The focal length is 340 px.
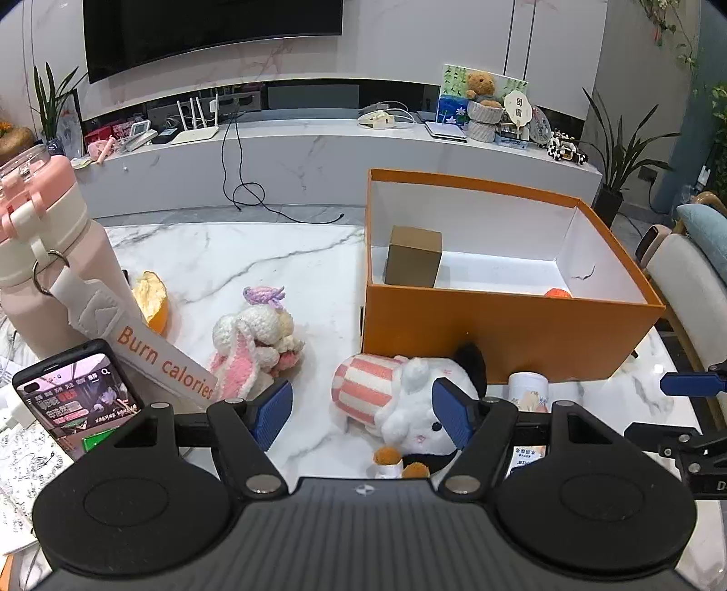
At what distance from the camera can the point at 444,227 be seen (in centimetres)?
40.1

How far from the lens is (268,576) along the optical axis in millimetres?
37

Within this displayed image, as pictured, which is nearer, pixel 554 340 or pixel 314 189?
pixel 554 340

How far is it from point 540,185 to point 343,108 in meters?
0.88

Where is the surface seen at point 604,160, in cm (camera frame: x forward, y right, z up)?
(116.0, 108.7, 65.9)

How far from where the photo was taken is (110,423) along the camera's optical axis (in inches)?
5.33

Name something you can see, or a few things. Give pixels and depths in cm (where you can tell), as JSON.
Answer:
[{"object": "marble table", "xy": [282, 268], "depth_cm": 39.5}, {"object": "pink bottle", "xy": [46, 255]}, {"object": "phone", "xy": [80, 398], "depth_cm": 12.0}, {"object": "white plush", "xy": [409, 400], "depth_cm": 22.3}, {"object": "orange box", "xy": [514, 328], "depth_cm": 23.7}, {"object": "crocheted bunny", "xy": [257, 339]}]

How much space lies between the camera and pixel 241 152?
42.74 inches

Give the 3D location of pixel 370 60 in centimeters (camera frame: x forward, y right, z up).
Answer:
(105.0, 2.5, 93.2)

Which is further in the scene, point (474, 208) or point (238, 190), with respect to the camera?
point (238, 190)

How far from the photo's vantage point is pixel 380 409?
22.6 centimetres

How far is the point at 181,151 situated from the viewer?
1.05 m

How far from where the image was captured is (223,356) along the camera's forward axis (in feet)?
0.81

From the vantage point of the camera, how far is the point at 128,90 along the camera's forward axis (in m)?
0.99

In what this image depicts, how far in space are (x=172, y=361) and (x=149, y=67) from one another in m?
1.49

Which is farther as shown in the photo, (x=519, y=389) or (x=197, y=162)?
(x=197, y=162)

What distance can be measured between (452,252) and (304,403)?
269 millimetres

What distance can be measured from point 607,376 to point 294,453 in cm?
31.9
